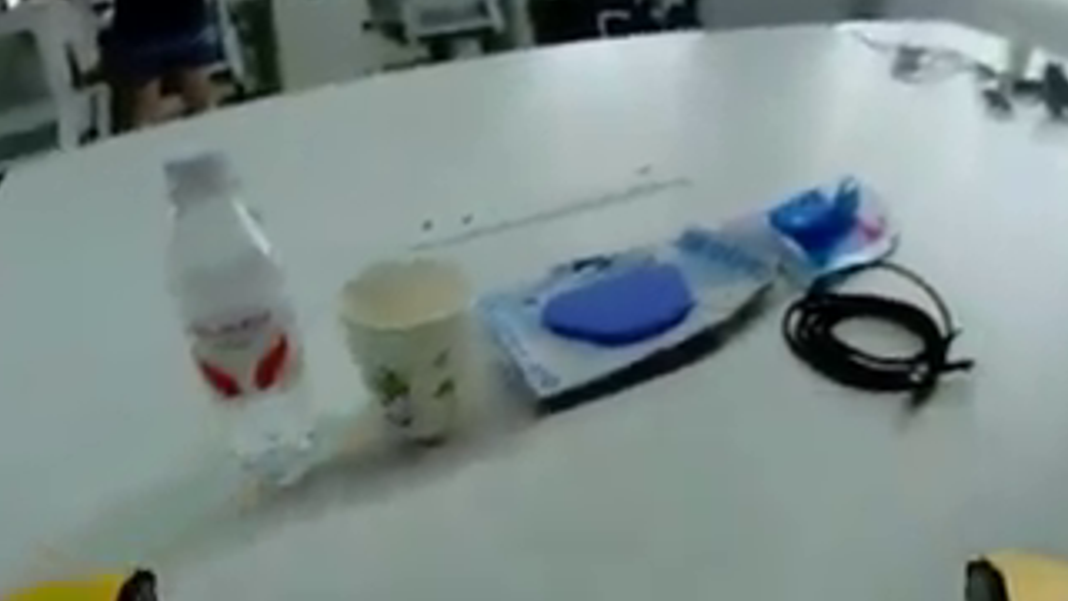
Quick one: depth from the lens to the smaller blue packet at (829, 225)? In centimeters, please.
55 centimeters

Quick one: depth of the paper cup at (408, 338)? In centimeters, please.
33 centimeters

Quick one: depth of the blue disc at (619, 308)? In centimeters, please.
46 centimeters

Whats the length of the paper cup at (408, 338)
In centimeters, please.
10 centimeters

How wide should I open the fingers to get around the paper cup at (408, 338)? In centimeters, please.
6 centimeters

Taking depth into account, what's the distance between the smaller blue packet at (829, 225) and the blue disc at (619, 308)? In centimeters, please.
21 centimeters

